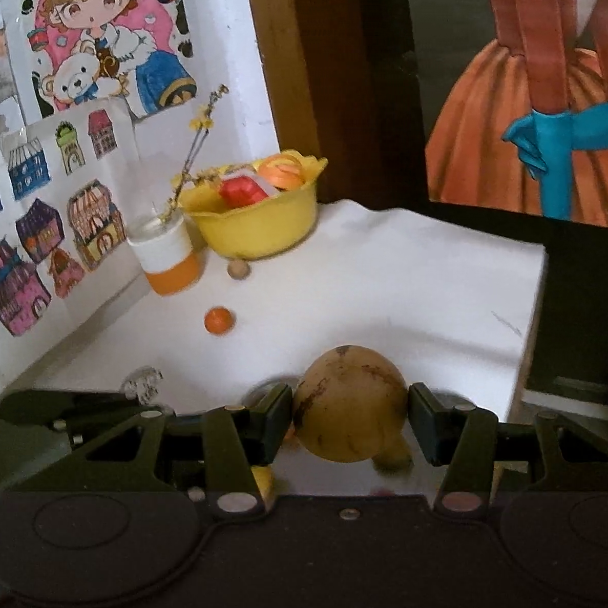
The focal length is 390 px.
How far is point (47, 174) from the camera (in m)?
0.328
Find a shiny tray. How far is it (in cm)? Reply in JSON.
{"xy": [346, 477], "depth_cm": 25.8}
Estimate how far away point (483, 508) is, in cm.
5.3
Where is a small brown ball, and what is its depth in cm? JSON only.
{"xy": [238, 270], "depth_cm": 48.4}
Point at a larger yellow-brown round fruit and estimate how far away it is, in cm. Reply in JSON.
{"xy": [350, 403], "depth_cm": 12.8}
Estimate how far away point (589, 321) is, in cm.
78.0
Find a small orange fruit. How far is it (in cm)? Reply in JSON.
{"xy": [219, 321], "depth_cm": 40.1}
